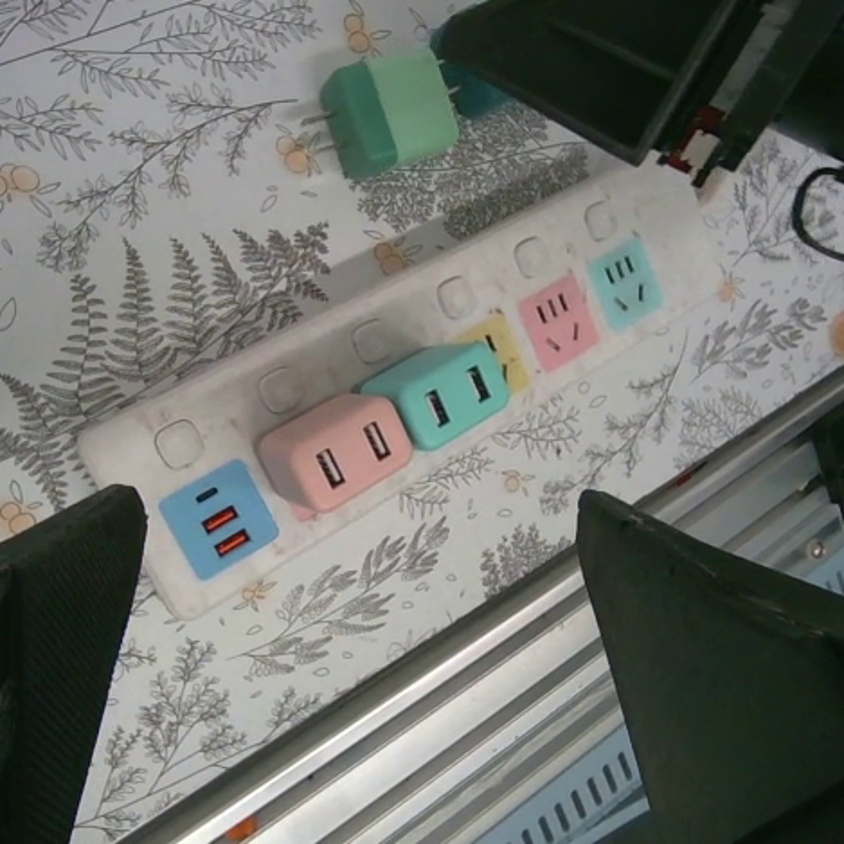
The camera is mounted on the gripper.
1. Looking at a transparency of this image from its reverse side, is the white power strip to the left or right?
right
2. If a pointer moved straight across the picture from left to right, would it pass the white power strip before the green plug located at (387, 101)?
yes
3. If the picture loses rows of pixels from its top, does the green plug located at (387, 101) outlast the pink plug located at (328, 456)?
no
